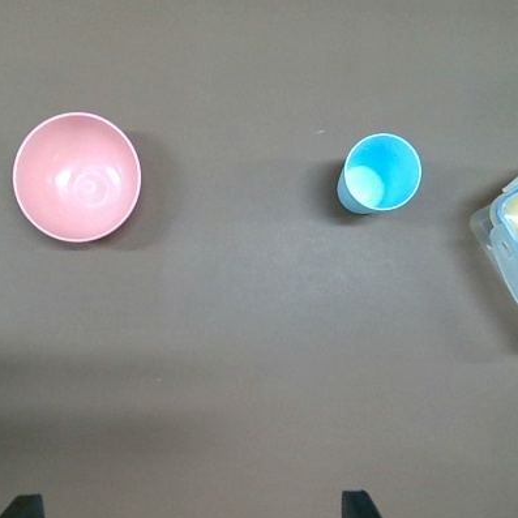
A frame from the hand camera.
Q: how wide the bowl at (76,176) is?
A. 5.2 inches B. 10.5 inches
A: A
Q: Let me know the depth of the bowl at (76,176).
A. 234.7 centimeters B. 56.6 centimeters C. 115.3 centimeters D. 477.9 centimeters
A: B
